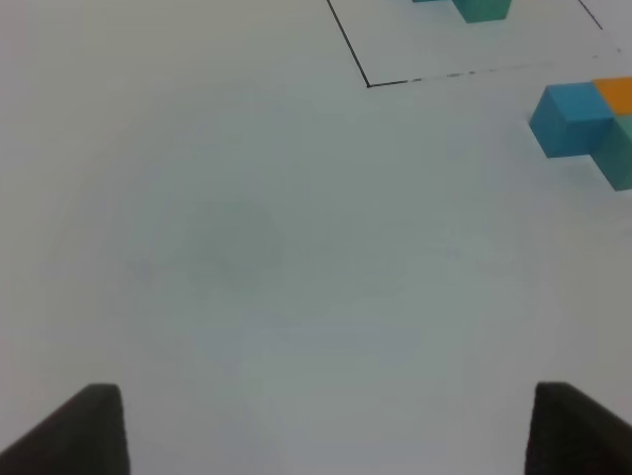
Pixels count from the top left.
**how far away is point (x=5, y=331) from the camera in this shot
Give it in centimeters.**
36.6

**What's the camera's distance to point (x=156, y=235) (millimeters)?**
419

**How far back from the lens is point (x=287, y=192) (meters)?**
0.451

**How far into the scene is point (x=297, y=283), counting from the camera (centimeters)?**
40.3

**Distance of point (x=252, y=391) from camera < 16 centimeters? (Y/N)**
N

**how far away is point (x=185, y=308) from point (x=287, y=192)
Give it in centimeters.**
11.5

